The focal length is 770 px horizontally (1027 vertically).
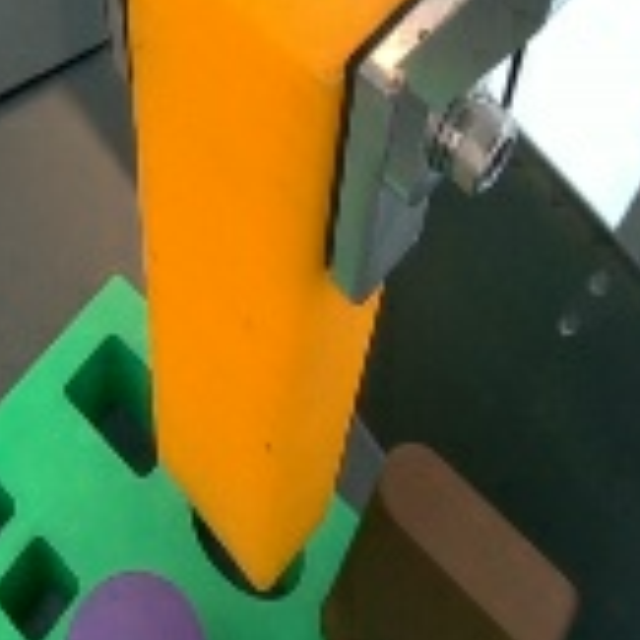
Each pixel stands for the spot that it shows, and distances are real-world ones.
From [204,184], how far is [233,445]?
2.54 inches

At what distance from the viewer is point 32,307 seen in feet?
1.374

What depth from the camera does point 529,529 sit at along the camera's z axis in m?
0.373

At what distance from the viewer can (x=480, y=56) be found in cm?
10.7

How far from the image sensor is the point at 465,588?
0.782 feet

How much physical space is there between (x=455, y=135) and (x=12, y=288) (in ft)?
1.205

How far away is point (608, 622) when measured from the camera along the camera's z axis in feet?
1.166

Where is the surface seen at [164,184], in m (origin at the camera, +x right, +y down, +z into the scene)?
(-0.032, -0.021, 0.157)

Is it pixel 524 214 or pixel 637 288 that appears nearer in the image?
pixel 637 288

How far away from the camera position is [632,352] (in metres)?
0.323

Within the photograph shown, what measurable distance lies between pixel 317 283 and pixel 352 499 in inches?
10.71

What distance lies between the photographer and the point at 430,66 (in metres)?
0.108

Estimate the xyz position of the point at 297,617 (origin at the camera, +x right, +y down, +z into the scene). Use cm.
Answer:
(-1.0, 9.4, 32.7)

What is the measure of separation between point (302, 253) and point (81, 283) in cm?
32.3

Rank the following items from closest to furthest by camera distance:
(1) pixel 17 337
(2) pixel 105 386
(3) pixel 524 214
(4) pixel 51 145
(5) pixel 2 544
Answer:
(5) pixel 2 544, (3) pixel 524 214, (2) pixel 105 386, (1) pixel 17 337, (4) pixel 51 145

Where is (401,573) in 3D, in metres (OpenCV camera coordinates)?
(0.025, 0.062, 0.257)

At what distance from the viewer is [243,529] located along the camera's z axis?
216 mm

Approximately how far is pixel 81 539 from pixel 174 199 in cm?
19.9

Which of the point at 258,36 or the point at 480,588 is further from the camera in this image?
the point at 480,588

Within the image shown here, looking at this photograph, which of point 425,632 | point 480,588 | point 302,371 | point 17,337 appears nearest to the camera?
point 302,371

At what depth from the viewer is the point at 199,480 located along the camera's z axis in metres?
0.223

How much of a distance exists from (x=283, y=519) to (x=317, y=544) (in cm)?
13.6

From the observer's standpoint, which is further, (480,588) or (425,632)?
(425,632)
